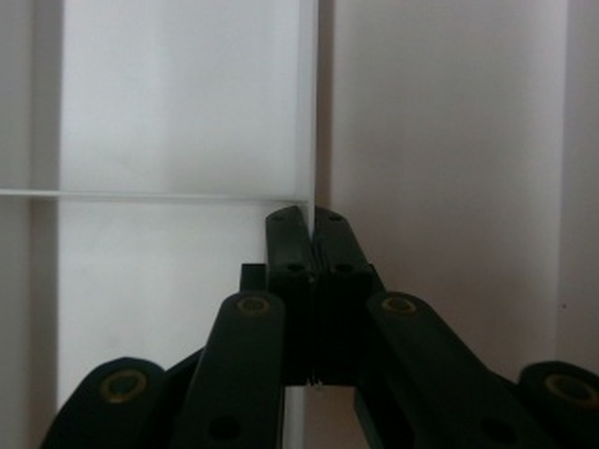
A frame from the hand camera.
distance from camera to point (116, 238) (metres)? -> 0.167
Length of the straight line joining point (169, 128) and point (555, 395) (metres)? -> 0.156
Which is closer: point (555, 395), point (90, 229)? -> point (555, 395)
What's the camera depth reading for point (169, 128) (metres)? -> 0.169
